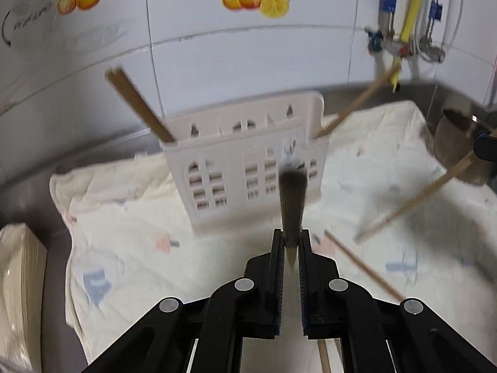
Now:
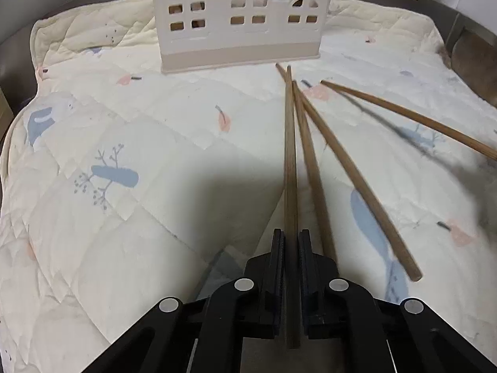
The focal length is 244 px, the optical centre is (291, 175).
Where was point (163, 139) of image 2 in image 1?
hidden
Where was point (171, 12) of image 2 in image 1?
[195, 195]
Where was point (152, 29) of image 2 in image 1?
[171, 187]
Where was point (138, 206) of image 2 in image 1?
hidden
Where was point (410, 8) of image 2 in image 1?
[393, 99]
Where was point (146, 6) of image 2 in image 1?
[160, 167]
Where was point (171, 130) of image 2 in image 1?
hidden
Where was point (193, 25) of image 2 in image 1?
[217, 203]
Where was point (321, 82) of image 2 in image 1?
[327, 234]
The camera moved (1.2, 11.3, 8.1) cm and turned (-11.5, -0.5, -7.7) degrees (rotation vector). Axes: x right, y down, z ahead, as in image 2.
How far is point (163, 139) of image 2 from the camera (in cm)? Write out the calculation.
In image 1: hidden, so can't triangulate
Depth ~ 16.5 cm
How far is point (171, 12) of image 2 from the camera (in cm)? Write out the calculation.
In image 1: (195, 195)
Lens distortion: too large to triangulate
Depth ~ 17.4 cm
